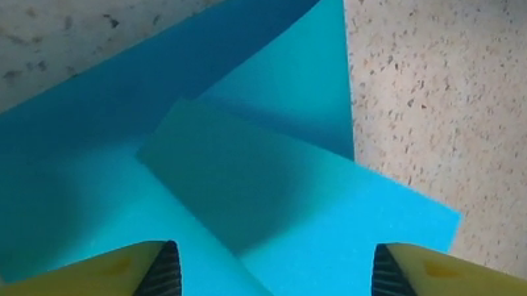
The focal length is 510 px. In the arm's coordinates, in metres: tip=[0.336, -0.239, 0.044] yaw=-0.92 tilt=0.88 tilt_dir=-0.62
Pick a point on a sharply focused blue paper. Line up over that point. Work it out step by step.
Sharply focused blue paper: at (50, 188)
Going straight down, the gripper lands at: (175, 215)
Offset right in the picture ≈ -0.025 m
Offset up in the picture ≈ 0.014 m
Picture right, in the arm's axes = (cos(yaw), sin(yaw)) = (cos(-0.92), sin(-0.92)) = (0.606, -0.796)
Picture up, in the arm's axes = (-sin(yaw), cos(yaw)) = (0.796, 0.606)
Move = offset right × picture right + offset up × picture up = -0.025 × (0.606, -0.796) + 0.014 × (0.796, 0.606) = (-0.004, 0.028) m
Goal = tip + move = (0.336, -0.239) + (-0.004, 0.028) = (0.332, -0.211) m
Distance to move = √((-0.004)² + 0.028²) = 0.028 m
Lined up to begin with (within 0.02 m)? 0.028 ≥ 0.02, so no
